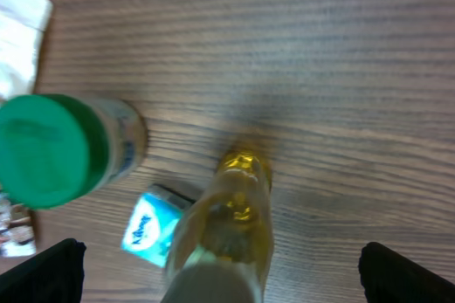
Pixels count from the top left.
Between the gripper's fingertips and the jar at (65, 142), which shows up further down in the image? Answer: The gripper's fingertips.
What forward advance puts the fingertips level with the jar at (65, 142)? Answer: 7.1 centimeters.
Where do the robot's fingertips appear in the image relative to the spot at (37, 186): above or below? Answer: Below.
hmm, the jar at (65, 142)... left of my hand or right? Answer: Left.
